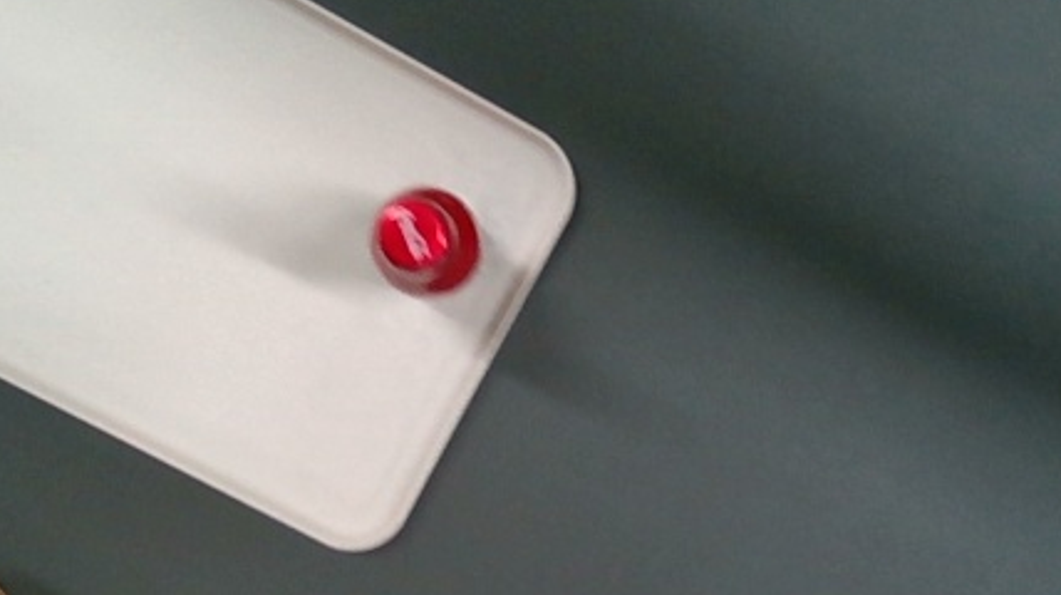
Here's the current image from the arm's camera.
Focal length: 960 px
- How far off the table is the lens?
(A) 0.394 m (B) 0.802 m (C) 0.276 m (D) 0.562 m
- D
